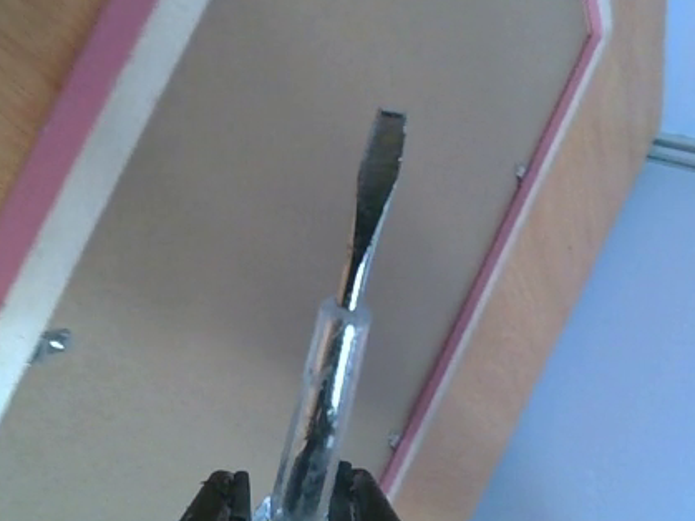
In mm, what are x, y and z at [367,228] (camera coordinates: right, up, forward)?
(2, 4, 79)

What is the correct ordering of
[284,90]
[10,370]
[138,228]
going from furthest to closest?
[284,90] > [138,228] > [10,370]

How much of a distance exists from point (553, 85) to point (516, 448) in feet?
1.539

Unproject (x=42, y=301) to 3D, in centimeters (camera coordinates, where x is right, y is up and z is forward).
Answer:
(-8.0, -1.1, 16.3)

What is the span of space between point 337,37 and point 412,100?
0.070 metres

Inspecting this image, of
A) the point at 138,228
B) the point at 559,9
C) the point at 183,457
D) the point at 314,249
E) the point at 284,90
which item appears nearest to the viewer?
the point at 138,228

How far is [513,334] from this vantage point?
609 millimetres

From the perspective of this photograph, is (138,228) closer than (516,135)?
Yes

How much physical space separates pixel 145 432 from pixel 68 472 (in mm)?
33

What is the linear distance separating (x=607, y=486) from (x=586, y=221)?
29.5 centimetres

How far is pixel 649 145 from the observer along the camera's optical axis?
0.811m

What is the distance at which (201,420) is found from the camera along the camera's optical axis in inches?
10.49

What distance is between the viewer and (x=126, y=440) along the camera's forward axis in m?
0.234

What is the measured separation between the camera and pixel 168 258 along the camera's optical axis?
0.220m

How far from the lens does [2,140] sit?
0.522 feet

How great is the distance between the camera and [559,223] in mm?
605

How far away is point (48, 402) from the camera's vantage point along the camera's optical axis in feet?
0.648

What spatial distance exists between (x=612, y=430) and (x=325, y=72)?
0.638 m

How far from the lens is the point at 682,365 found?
75.5 centimetres

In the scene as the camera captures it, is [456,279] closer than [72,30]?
No

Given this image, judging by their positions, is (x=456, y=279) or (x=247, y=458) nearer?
(x=247, y=458)

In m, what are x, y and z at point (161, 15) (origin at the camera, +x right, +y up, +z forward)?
(-0.049, 0.064, 0.167)

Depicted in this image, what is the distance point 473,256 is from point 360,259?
14.90 inches
